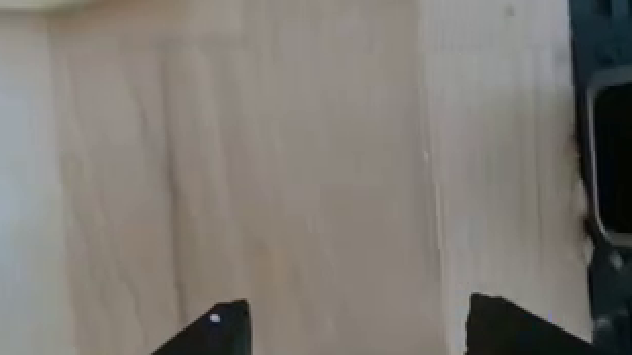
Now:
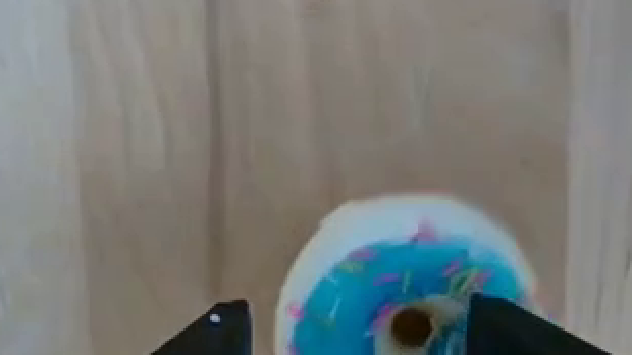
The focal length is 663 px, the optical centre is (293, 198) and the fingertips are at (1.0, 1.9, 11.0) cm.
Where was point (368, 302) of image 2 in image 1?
out of view
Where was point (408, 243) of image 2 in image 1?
out of view
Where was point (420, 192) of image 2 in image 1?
out of view
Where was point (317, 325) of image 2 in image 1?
out of view
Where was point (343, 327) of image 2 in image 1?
out of view
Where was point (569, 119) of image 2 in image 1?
[445, 317]
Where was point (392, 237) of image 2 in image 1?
out of view
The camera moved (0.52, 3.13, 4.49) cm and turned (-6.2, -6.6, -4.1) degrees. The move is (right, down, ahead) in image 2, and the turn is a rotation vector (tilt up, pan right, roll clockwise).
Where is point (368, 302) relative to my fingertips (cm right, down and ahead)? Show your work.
Match in image 1: out of view, so can't triangulate
Depth ≈ 11.3 cm
Right of the camera = (x − centre x) × depth / focal length = (368 − 293) × 11.3 / 663 = 1.3 cm
Down from the camera = (y − centre y) × depth / focal length = (302 − 198) × 11.3 / 663 = 1.8 cm
Offset = (right, down, depth) − fingertips = (1.3, 1.8, 11.3) − (1.0, 1.9, 11.0) = (0.3, -0.1, 0.3) cm
Between the fingers? yes
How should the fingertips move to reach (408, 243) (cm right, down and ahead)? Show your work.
Match in image 1: out of view, so can't triangulate
Depth ≈ 11.2 cm
Right of the camera = (x − centre x) × depth / focal length = (408 − 293) × 11.2 / 663 = 1.9 cm
Down from the camera = (y − centre y) × depth / focal length = (243 − 198) × 11.2 / 663 = 0.8 cm
Offset = (right, down, depth) − fingertips = (1.9, 0.8, 11.2) − (1.0, 1.9, 11.0) = (0.9, -1.1, 0.2) cm
Between the fingers? maybe
